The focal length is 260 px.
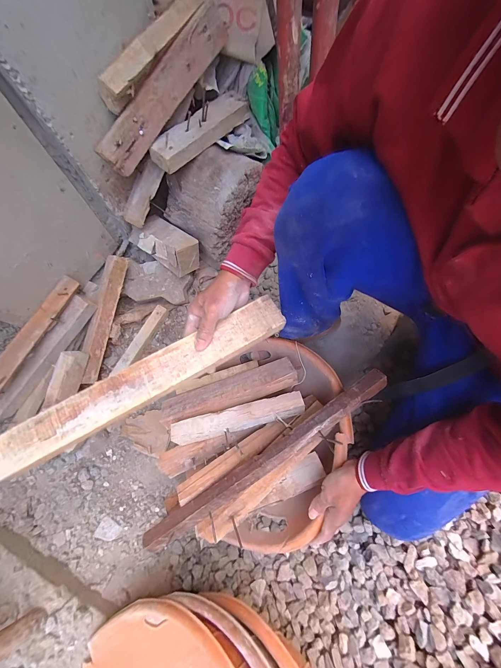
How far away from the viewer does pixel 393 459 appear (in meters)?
0.39

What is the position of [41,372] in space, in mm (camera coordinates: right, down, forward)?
(-512, 95, 629)

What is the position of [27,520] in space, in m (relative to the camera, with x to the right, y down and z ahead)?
(-0.540, 0.451, 0.620)

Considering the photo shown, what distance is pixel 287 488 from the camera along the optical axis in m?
0.53

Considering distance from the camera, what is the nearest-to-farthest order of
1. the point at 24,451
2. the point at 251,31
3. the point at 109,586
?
the point at 24,451 → the point at 251,31 → the point at 109,586

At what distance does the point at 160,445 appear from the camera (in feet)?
2.08

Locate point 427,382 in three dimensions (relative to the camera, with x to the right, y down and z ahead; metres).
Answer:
(0.279, 0.076, 0.403)

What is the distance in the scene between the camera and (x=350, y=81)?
22.3 centimetres

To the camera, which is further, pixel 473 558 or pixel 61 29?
pixel 473 558

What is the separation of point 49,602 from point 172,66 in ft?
3.54

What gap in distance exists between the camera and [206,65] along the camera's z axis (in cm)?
50.8

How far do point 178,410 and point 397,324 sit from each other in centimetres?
61.4

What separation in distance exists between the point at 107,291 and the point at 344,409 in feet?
2.01

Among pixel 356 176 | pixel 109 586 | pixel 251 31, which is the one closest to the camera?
pixel 356 176

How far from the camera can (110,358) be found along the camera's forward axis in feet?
2.35

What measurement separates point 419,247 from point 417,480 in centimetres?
32.2

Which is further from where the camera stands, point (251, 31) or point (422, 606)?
point (251, 31)

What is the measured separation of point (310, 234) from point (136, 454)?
661 mm

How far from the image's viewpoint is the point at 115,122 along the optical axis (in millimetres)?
486

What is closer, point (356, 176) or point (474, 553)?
point (356, 176)

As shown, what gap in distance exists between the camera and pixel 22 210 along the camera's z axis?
45.5cm

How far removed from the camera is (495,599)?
0.43 m

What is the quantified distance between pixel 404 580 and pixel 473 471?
1.138 ft
